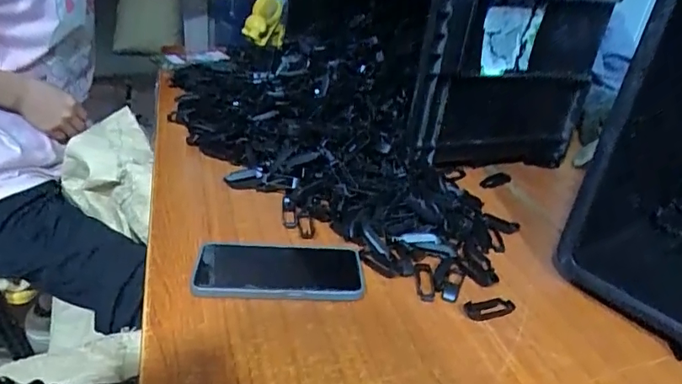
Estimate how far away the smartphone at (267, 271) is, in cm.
49.9
